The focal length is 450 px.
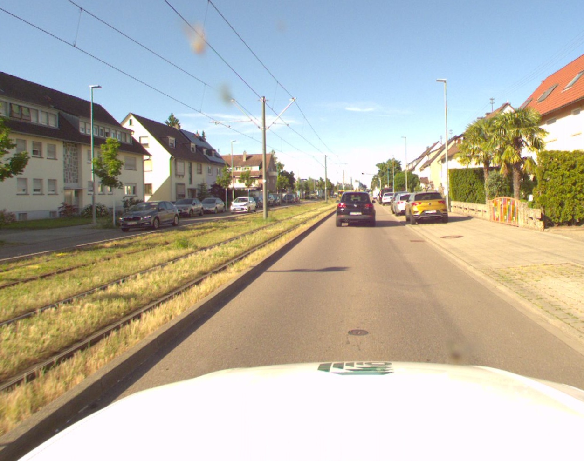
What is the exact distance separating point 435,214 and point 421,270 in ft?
41.0

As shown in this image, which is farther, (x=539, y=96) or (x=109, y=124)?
(x=109, y=124)

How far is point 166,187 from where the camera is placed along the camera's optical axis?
56.4m

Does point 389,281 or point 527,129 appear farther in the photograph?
point 527,129

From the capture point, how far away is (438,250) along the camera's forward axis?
11.9 metres

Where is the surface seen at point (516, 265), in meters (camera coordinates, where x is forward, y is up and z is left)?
(8.60, -0.69, -4.51)

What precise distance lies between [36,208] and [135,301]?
32.0 metres

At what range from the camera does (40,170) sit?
115 ft

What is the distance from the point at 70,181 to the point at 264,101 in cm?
2079

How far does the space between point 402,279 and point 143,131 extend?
53301 mm

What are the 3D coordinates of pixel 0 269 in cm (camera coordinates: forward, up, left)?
(1128, -82, 646)

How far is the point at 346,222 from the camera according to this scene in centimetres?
2057

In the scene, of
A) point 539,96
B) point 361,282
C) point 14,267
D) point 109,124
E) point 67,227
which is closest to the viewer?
point 361,282

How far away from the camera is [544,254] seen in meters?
9.48

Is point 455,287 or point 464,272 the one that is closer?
point 455,287

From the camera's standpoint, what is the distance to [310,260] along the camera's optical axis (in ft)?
34.5

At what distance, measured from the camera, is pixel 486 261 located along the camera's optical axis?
369 inches

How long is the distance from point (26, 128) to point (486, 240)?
105 ft

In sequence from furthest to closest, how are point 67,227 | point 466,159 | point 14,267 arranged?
point 67,227 > point 466,159 > point 14,267

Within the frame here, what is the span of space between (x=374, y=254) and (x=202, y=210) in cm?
2932

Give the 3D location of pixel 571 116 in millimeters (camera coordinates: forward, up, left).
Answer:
(22972, 6207, -15613)

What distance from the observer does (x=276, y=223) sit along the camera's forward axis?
2384cm

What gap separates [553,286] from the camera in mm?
6641
